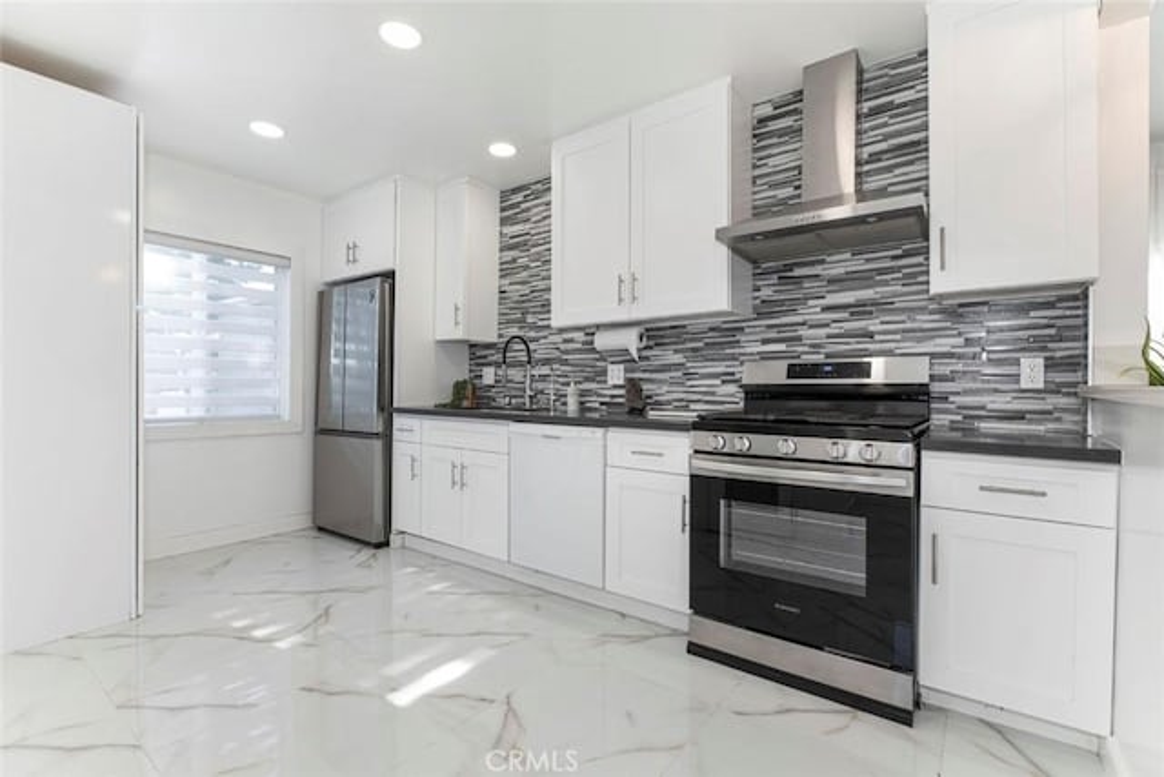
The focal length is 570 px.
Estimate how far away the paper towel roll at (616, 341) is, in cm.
310.2
